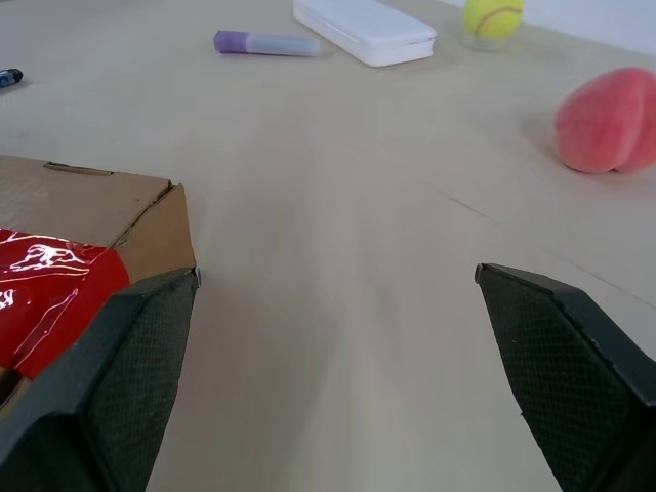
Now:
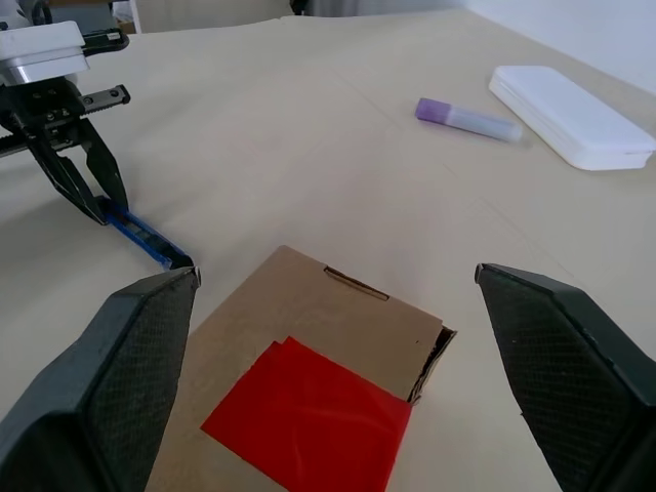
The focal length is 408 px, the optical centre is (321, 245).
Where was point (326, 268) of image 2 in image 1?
[47, 163]
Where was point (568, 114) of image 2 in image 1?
[358, 21]
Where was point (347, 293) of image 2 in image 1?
[67, 178]
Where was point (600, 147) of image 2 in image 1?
[386, 41]
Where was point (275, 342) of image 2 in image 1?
out of view
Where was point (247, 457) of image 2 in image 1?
out of view
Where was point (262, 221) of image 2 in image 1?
hidden
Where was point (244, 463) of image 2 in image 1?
out of view
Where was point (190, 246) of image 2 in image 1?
out of view
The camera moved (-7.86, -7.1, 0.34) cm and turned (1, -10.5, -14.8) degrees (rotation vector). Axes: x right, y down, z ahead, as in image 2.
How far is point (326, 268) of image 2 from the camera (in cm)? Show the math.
In image 1: (47, 163)
Lens distortion: small
Corrected for the turn = (47, 163) rotated by (-1, 10.5, 14.8) degrees = (170, 126)
Disparity in x = 170 - 326 = -156 px
Pixels from centre = 170 - 321 = -151 px
Depth = (focal length * move right - pixels from centre * move ahead) / disparity = (408 * (-7.86) - (-151) * 0.34) / (-156) = (-3206.88 - (-51.34)) / (-156) = -3155.54 / (-156) = 20.2 cm
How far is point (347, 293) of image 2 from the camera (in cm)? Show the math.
In image 1: (67, 178)
Lens distortion: small
Corrected for the turn = (67, 178) rotated by (-1, 10.5, 14.8) degrees = (183, 143)
Disparity in x = 183 - 347 = -164 px
Pixels from centre = 183 - 321 = -138 px
Depth = (focal length * move right - pixels from centre * move ahead) / disparity = (408 * (-7.86) - (-138) * 0.34) / (-164) = (-3206.88 - (-46.92)) / (-164) = -3159.96 / (-164) = 19.3 cm
